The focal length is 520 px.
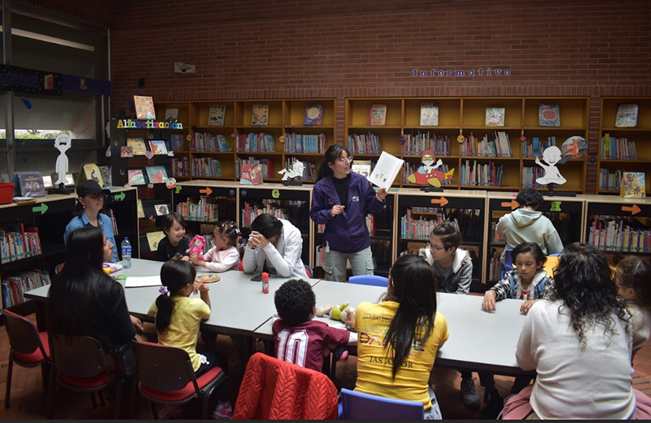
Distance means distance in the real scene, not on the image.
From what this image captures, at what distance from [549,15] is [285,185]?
393 centimetres

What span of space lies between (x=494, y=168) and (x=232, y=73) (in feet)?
13.1

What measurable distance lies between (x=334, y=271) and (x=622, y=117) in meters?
4.48

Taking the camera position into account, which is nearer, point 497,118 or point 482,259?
point 482,259

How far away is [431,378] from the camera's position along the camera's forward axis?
12.1ft

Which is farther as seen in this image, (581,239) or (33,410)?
(581,239)

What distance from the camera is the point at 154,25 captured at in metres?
8.12

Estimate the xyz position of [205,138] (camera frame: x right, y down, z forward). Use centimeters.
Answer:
(-183, -111, 798)

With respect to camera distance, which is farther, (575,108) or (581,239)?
(575,108)

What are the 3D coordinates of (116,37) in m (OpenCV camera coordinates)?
(-3.34, -2.78, 8.32)

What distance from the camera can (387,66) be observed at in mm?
7094

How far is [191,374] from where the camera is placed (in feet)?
8.34

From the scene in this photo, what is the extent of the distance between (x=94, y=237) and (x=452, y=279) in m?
2.27

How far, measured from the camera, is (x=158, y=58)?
8141mm

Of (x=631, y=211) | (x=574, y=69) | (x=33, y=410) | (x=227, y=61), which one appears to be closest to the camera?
(x=33, y=410)

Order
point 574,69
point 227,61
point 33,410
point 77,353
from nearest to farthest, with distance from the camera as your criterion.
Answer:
point 77,353 → point 33,410 → point 574,69 → point 227,61

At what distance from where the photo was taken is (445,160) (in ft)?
23.5

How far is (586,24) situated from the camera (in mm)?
6426

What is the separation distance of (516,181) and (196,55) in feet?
16.5

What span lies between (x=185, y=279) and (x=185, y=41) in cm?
614

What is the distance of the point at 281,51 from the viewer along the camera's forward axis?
24.7ft

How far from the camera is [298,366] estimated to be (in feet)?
7.15

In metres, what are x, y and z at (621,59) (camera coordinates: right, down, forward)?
(3.61, -1.86, 6.36)
